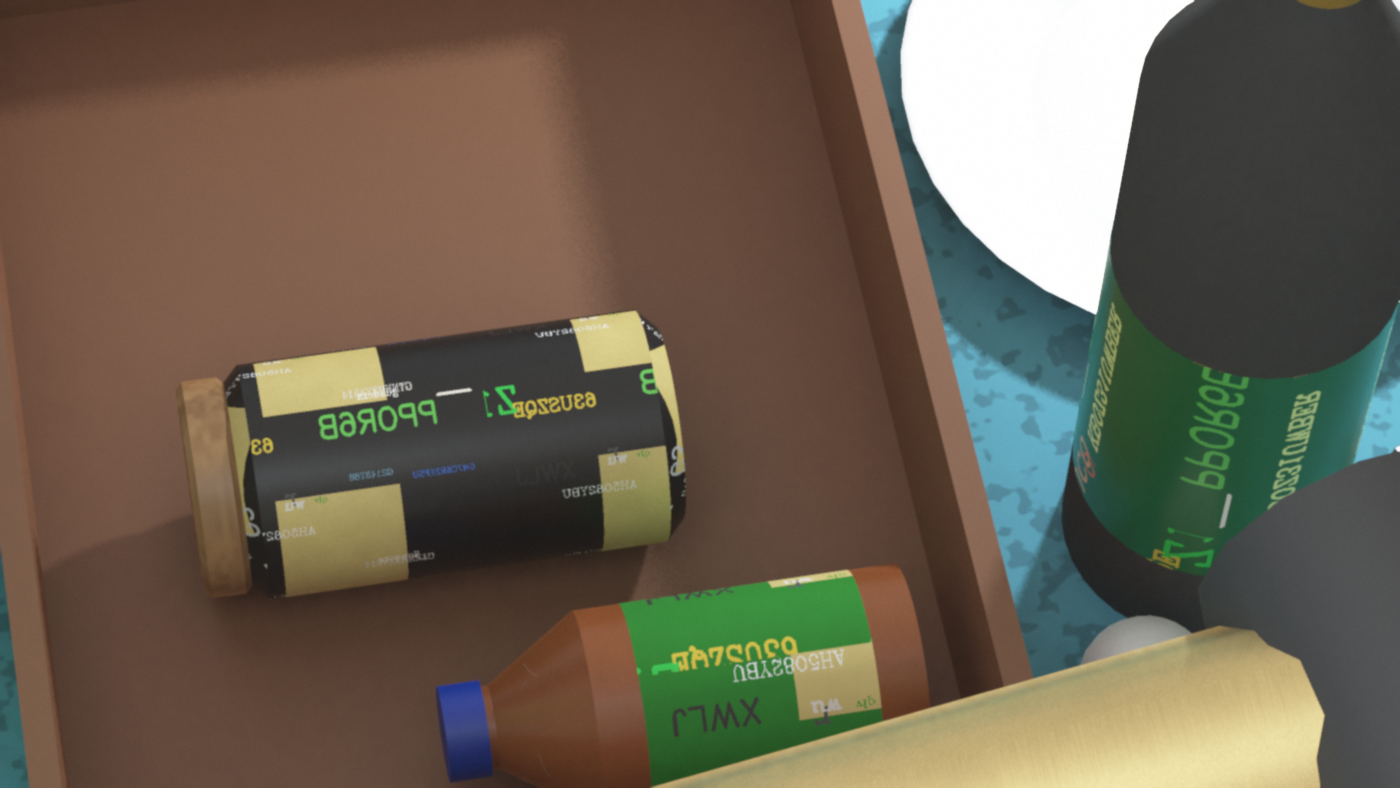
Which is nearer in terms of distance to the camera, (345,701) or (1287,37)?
(1287,37)

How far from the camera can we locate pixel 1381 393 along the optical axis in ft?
4.990

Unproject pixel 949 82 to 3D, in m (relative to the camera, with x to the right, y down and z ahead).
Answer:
(0.086, -0.107, 1.567)

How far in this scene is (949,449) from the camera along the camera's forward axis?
1.416 meters

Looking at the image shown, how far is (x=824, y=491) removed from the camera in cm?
149.1

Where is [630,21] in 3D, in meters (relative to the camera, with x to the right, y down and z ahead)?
(-0.024, -0.130, 1.592)

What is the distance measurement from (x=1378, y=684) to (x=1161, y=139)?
14.19 inches

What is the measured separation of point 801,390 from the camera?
1512 millimetres

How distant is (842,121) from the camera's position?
1522 millimetres

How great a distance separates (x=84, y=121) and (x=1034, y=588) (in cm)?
36.5

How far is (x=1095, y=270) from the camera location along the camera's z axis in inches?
60.15

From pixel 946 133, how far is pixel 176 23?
0.270 metres

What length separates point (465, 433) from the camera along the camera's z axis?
1.414 metres

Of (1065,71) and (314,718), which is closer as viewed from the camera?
(314,718)

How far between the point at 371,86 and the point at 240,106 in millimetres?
45

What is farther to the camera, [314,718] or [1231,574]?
[314,718]

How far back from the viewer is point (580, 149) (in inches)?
61.48
